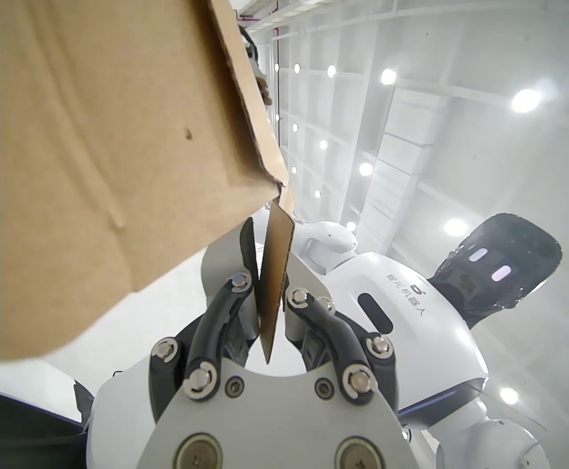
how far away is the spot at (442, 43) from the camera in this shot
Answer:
About 301.5 cm.
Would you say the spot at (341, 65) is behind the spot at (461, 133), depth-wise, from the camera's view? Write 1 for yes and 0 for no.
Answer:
1
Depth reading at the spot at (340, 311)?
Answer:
About 34.3 cm.
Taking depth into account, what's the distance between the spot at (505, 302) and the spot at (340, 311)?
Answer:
About 33.9 cm.
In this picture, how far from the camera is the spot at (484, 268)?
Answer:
About 39.3 cm.
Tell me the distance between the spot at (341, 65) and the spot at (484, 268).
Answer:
About 584.2 cm.
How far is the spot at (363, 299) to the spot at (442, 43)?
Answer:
About 486.5 cm.
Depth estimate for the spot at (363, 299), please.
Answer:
About 33.8 cm.
